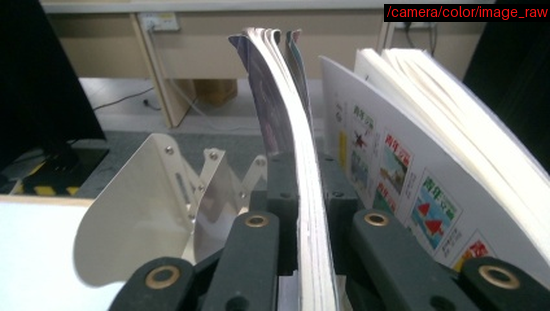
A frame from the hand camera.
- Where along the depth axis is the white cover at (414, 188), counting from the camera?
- approximately 5.3 in
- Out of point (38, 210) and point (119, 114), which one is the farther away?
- point (119, 114)
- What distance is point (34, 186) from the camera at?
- approximately 53.7 in
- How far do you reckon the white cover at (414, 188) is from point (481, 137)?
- approximately 1.4 in
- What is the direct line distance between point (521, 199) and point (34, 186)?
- approximately 70.6 in
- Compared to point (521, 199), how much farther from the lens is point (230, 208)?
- approximately 8.9 in
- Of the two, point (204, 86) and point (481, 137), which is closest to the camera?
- point (481, 137)
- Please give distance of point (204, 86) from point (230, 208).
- approximately 68.3 in
